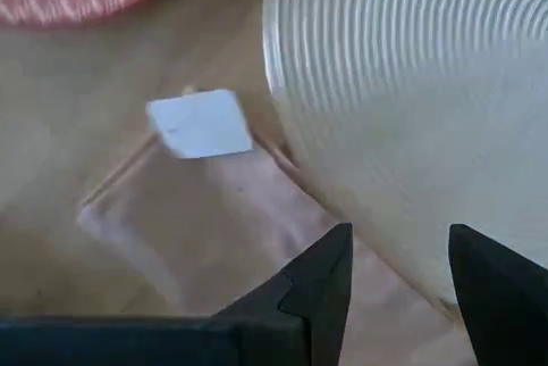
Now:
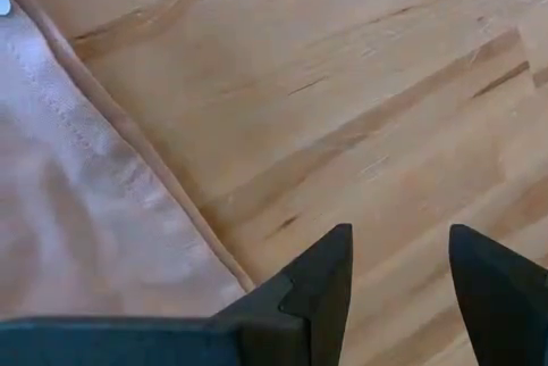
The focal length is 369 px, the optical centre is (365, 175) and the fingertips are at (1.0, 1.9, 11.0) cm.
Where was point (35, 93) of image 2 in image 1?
[273, 194]
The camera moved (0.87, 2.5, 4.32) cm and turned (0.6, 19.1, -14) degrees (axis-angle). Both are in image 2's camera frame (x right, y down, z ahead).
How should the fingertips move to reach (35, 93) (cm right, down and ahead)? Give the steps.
Same point in image 1: (273, 194)
Lens distortion: small
Corrected for the turn = (273, 194) rotated by (-0.6, -19.1, 14) degrees = (123, 158)
Shift in x = 123 − 35 = 88 px
Pixels from centre = 123 − 365 = -242 px
Depth = (focal length × move right − pixels from centre × move ahead) ÷ shift = (369 × 0.87 − (-242) × 4.32) ÷ 88 = (321.03 − (-1045.44)) ÷ 88 = 1366.47 ÷ 88 = 15.5 cm
Right of the camera ≈ -14.1 cm
Down from the camera ≈ -3.5 cm
Offset = (right, down, depth) − fingertips = (-14.1, -3.5, 15.5) − (1.0, 1.9, 11.0) = (-15.1, -5.4, 4.5) cm
Would the fingertips close on that exact spot? no
